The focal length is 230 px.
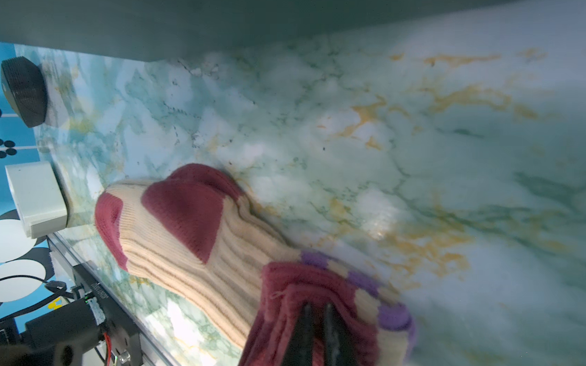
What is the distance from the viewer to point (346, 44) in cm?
8.2

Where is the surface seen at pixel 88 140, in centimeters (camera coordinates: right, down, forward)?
(-21.5, -4.3, 27.4)

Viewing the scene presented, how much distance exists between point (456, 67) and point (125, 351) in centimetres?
39.5

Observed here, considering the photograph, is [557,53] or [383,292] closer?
[557,53]

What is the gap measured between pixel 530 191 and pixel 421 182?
0.090 ft

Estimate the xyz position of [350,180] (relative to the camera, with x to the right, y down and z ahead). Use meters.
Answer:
(0.023, -0.001, 0.090)

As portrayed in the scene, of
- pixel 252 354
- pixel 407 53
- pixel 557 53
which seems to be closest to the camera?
pixel 557 53

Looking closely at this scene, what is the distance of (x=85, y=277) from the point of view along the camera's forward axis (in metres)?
0.371

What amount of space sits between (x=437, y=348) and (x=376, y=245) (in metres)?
0.040

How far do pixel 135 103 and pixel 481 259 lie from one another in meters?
0.230

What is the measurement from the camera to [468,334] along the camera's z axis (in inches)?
2.85

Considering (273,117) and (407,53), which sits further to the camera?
(273,117)

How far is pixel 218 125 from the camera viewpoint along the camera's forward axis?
0.135 meters

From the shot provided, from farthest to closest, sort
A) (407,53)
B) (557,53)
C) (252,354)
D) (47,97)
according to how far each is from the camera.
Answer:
(47,97) → (252,354) → (407,53) → (557,53)

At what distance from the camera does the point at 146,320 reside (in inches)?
10.54

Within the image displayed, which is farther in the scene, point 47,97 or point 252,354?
point 47,97

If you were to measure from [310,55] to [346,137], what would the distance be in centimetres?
3.4

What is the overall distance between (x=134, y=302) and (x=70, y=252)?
0.824 feet

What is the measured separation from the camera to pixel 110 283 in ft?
1.078

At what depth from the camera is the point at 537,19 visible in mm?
51

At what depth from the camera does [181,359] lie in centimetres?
23.0

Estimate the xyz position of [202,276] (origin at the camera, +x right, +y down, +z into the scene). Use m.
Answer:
(-0.055, 0.055, 0.152)

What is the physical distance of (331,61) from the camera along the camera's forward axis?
0.283 feet
